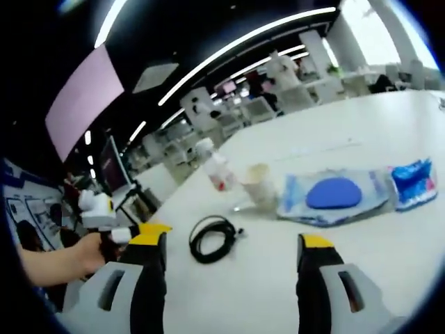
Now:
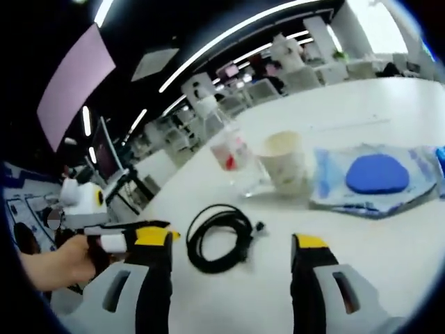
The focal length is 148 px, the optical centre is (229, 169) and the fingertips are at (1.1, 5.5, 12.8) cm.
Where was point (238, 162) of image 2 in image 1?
[227, 185]
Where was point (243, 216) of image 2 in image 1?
[230, 224]
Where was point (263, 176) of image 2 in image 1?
[246, 195]
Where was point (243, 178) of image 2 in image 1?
[232, 196]
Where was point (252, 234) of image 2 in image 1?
[235, 236]
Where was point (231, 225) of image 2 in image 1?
[222, 230]
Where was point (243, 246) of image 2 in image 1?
[228, 244]
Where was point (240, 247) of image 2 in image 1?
[227, 245]
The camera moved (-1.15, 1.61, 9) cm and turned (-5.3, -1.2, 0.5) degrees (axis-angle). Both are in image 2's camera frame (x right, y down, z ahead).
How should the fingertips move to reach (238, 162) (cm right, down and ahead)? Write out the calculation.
In image 1: (227, 185)
Lens distortion: small
Corrected for the turn = (227, 185) rotated by (5.3, 1.2, -0.5) degrees = (230, 171)
Shift in y = 171 - 162 = 9 px, too small to triangulate
Depth ≈ 21.7 cm
Right of the camera = (x - centre x) · depth / focal length = (238 - 229) · 21.7 / 148 = 1.3 cm
Down from the camera = (y - centre y) · depth / focal length = (162 - 169) · 21.7 / 148 = -1.0 cm
Offset = (right, down, depth) - fingertips = (1.3, -1.0, 21.7) - (1.1, 5.5, 12.8) = (0.2, -6.5, 8.9) cm
If I closed now, would that point be between the fingertips? no
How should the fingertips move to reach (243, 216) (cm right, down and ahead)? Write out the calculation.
In image 1: (230, 224)
Lens distortion: small
Corrected for the turn = (230, 224) rotated by (5.3, 1.2, -0.5) degrees = (233, 209)
Shift in x = 233 - 243 = -10 px
Pixels from centre = 233 - 229 = 4 px
Depth = (focal length · move right - pixels from centre · move ahead) / shift = (148 · (-1.15) - 4 · 9) / (-10) = (-170.2 - 36) / (-10) = -206.2 / (-10) = 20.6 cm
Right of the camera ≈ 2.0 cm
Down from the camera ≈ 6.7 cm
Offset = (right, down, depth) - fingertips = (2.0, 6.7, 20.6) - (1.1, 5.5, 12.8) = (0.9, 1.2, 7.8) cm
If I closed now, would that point be between the fingertips? no
